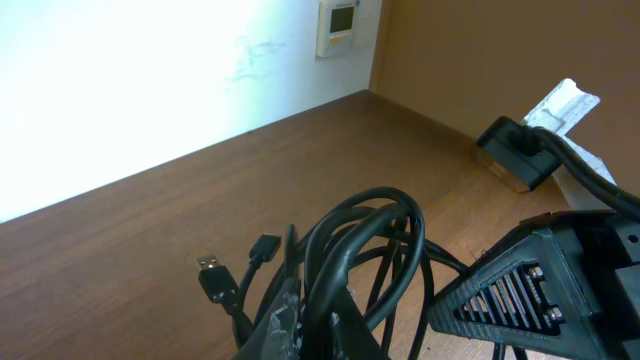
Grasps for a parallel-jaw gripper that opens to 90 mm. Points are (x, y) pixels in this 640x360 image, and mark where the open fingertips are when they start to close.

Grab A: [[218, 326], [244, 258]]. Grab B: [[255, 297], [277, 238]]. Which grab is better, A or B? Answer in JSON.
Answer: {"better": "B", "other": "slips"}

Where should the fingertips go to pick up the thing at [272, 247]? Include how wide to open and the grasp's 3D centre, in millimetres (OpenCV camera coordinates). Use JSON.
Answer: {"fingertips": [[239, 270], [291, 265]], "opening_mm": 42, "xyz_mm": [-45, 72, 267]}

